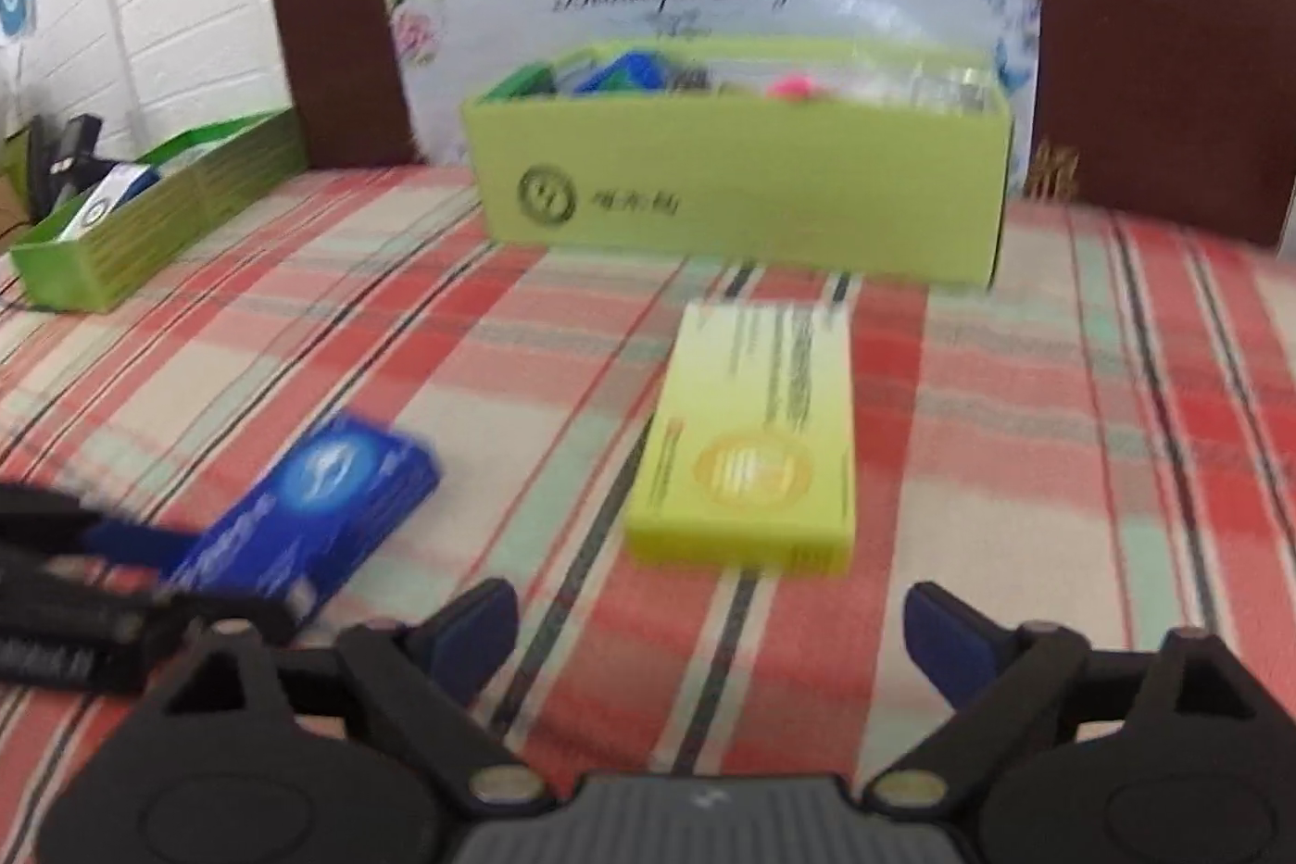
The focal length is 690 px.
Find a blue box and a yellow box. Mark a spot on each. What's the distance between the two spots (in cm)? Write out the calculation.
Blue box: at (297, 536), depth ≈ 20.1 cm
Yellow box: at (745, 477), depth ≈ 21.0 cm
Offset in the image plane ≈ 15.2 cm
Depth offset = 21.0 - 20.1 = 0.9 cm
Total distance = sqrt(offset in the image plane^2 + depth offset^2) = sqrt(15.2^2 + 0.9^2) = 15.2 cm
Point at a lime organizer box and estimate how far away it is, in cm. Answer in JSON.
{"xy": [837, 184], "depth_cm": 30.1}
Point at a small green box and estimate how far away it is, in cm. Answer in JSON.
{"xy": [184, 197], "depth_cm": 44.7}
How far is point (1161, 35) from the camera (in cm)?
31.6
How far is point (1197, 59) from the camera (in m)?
0.315
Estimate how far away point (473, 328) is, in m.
0.322
